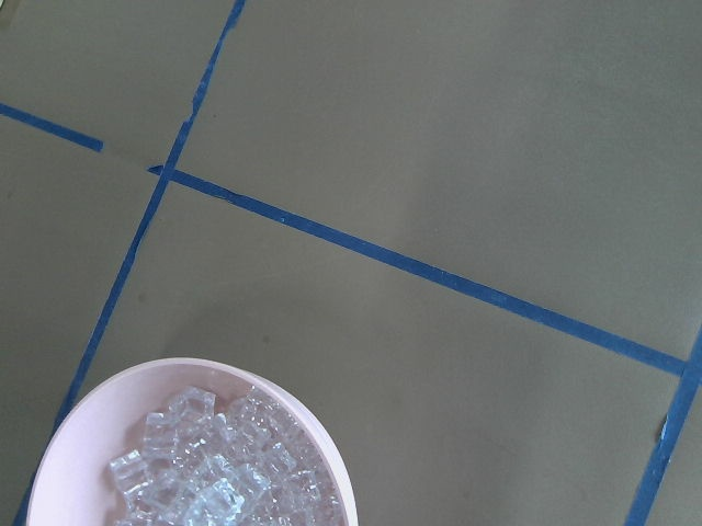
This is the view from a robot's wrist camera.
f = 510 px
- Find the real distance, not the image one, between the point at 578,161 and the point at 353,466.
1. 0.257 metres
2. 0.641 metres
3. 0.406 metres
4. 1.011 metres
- 1
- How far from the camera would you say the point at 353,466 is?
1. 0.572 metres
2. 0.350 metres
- 2
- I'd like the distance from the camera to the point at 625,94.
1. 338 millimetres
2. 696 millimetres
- 1
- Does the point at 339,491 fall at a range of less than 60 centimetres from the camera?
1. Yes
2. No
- 1
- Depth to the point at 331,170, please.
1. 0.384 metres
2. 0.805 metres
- 1
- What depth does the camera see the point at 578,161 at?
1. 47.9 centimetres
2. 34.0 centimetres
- 2
